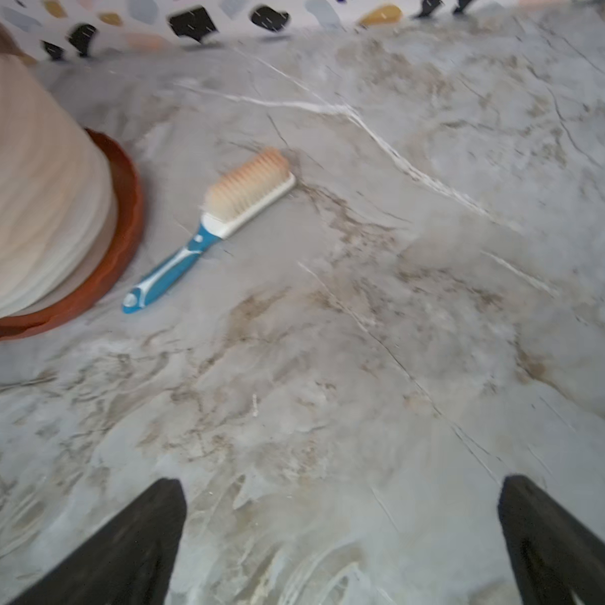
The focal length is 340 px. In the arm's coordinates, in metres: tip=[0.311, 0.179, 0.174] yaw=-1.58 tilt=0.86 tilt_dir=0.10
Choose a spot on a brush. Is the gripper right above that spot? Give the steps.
Brush: at (257, 183)
Spot straight below the gripper: (372, 467)
Gap right in the image ≈ -0.097 m
Gap up in the image ≈ 0.215 m
Image right, in the arm's axes = (cos(yaw), sin(yaw)) = (cos(-1.58), sin(-1.58)) = (-0.009, -1.000)
Image up, in the arm's axes = (-sin(yaw), cos(yaw)) = (1.000, -0.009)
Move = gap right × image right + gap up × image up = -0.097 × (-0.009, -1.000) + 0.215 × (1.000, -0.009) = (0.216, 0.095) m
Goal = tip + move = (0.311, 0.179) + (0.216, 0.095) = (0.527, 0.274) m
Length of the move = √(0.216² + 0.095²) = 0.236 m
Lined up (within 0.02 m)? 0.236 ≥ 0.02, so no
